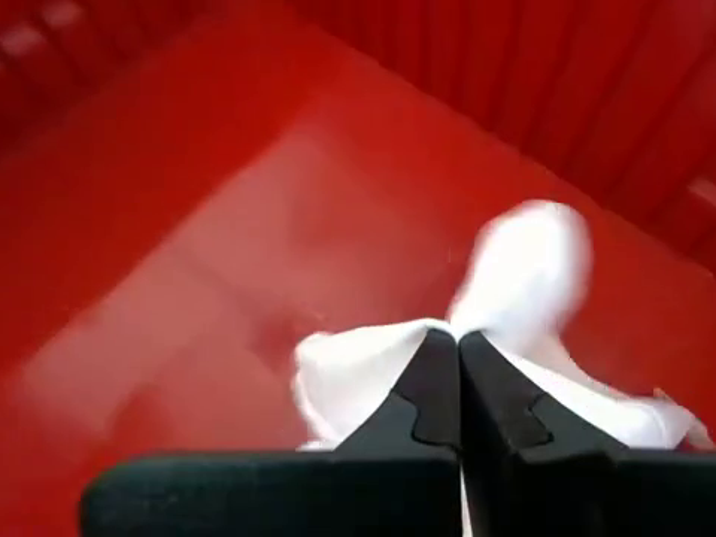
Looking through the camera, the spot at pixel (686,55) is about 21.1 cm away.
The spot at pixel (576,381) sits 26.7 cm from the camera.
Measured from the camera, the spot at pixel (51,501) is 27.3 cm away.
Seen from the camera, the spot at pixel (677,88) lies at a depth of 22.5 cm.
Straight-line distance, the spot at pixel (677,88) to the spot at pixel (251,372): 27.7 cm.
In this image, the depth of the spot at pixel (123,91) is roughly 39.3 cm.
